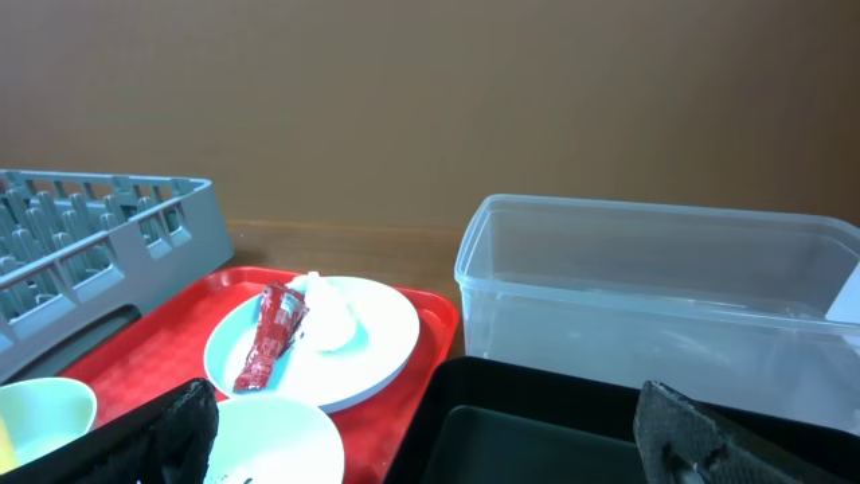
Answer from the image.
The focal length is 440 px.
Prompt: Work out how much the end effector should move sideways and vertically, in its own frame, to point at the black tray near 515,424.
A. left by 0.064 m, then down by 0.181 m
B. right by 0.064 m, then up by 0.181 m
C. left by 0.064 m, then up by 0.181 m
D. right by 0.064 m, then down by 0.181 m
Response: D

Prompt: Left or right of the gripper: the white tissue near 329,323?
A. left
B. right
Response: A

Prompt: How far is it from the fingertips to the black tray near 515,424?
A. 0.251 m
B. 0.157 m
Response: A

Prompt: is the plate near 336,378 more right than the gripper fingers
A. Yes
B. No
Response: B

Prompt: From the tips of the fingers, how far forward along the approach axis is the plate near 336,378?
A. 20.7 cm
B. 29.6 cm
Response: A

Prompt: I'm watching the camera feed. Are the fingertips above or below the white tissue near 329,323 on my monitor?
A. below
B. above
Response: A

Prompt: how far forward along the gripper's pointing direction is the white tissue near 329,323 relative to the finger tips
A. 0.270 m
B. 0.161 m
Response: A

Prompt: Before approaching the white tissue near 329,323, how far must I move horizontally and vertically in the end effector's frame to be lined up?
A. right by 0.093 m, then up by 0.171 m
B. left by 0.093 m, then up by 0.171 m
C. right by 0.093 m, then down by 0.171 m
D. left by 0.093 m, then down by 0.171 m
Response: D

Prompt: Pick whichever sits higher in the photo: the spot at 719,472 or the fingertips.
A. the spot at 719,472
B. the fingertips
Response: B

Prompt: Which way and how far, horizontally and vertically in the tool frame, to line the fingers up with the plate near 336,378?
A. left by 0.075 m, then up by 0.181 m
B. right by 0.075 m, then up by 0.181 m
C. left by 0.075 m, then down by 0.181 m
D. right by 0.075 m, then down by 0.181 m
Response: C

